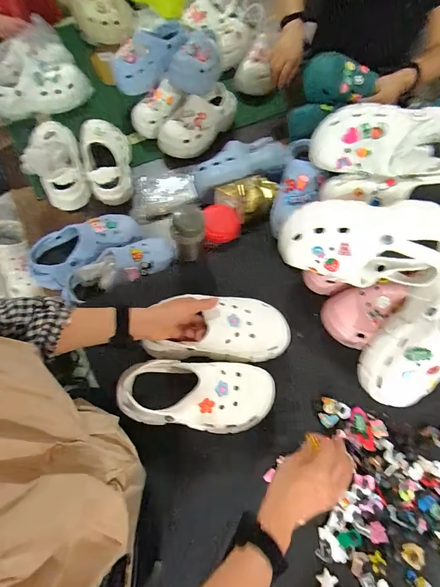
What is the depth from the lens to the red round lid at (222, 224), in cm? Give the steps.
Edges: (220, 203), (220, 244)
Actual span parallel to the image plane: about 9.0 cm
Span in pixels = 244 - 203 = 41 px
Focal length: about 330 px
Depth = focal length * actual span / span in pixels = 330 * 9.0 / 41 = 72.4 cm
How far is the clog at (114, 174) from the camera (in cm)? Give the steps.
Edges: (104, 120), (108, 205)
Actual span parallel to the image plane: about 22.2 cm
Span in pixels = sqrt((108 - 104)^2 + (205 - 120)^2) = 85 px
Depth = focal length * actual span / span in pixels = 330 * 22.2 / 85 = 86.2 cm
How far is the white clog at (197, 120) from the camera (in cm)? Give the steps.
Edges: (163, 154), (229, 90)
Actual span parallel to the image plane: about 26.1 cm
Span in pixels = sqrt((229 - 163)^2 + (154 - 90)^2) = 92 px
Depth = focal length * actual span / span in pixels = 330 * 26.1 / 92 = 93.6 cm
